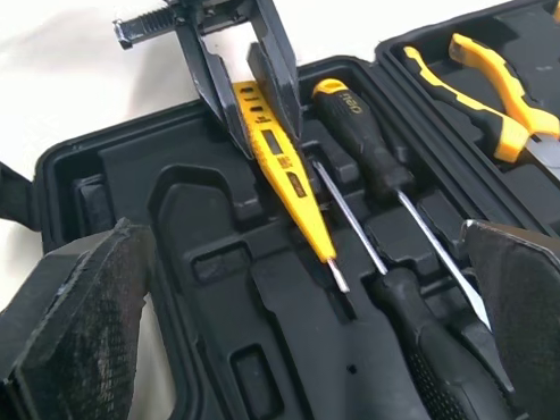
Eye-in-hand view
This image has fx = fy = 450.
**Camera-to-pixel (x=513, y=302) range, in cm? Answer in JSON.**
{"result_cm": 8.2}

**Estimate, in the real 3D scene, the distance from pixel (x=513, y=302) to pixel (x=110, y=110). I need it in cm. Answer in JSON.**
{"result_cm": 24.3}

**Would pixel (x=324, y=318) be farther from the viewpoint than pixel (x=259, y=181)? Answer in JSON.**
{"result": false}

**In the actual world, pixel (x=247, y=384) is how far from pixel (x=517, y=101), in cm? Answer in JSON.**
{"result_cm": 18.9}

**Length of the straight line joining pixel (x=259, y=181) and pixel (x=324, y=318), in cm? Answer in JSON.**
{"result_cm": 7.8}

